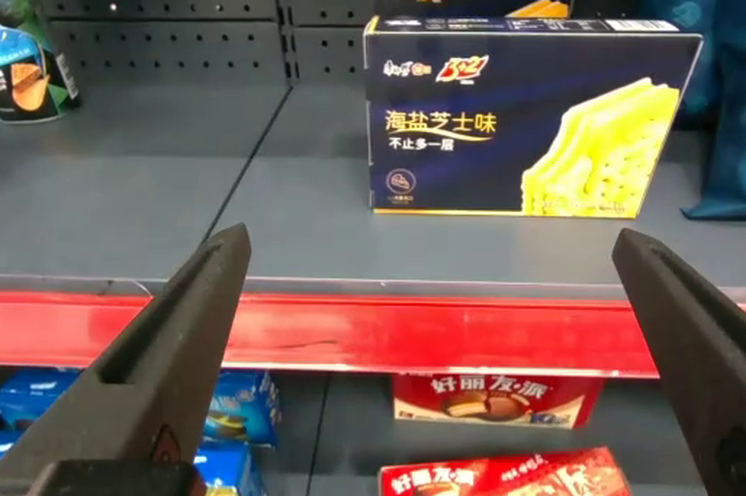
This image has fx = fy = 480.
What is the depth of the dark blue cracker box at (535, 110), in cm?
24.9
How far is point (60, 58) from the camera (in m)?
0.404
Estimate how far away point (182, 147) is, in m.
0.365
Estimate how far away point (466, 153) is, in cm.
26.4
